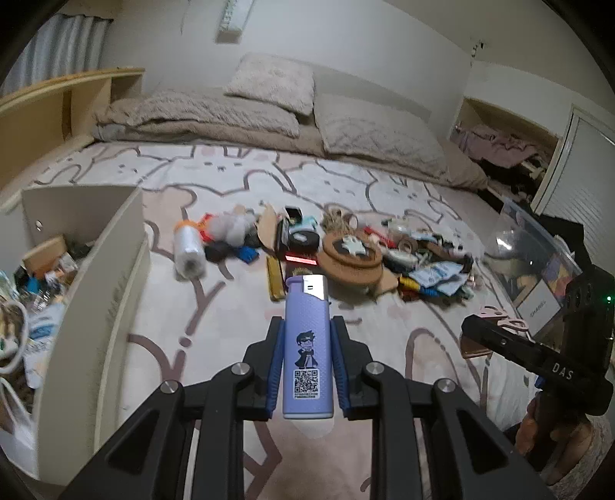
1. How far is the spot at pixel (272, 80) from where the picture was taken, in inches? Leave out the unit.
30.1
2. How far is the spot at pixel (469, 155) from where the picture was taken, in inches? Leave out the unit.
44.3
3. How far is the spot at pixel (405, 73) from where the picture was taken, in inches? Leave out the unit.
37.9
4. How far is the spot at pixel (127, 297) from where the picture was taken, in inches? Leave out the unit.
7.6
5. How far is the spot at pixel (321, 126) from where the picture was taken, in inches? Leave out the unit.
35.0
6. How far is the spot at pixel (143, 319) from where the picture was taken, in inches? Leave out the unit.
8.7
